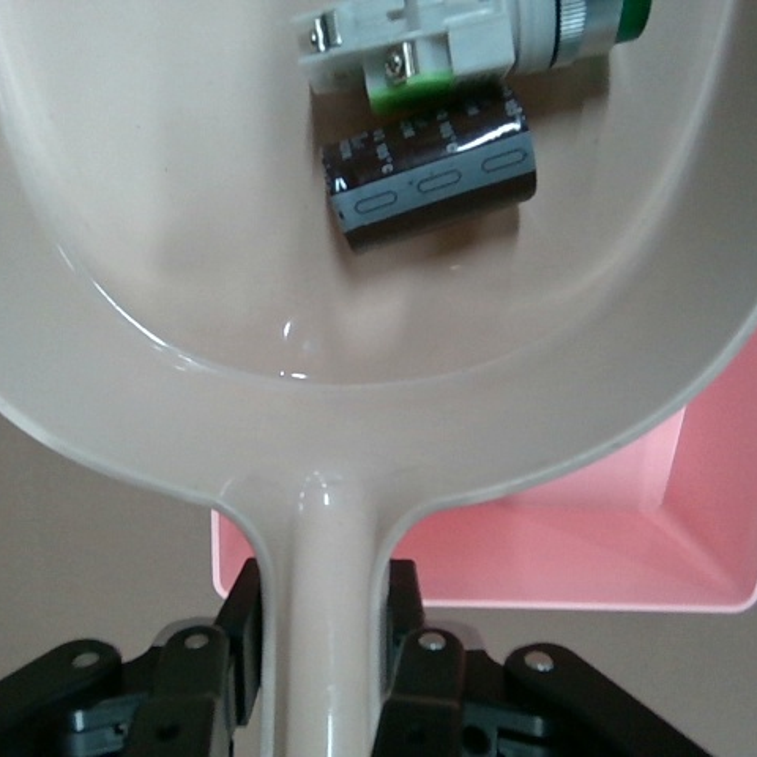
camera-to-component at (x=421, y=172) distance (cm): 17.8
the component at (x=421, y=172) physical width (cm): 3.2
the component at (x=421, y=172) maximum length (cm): 6.0
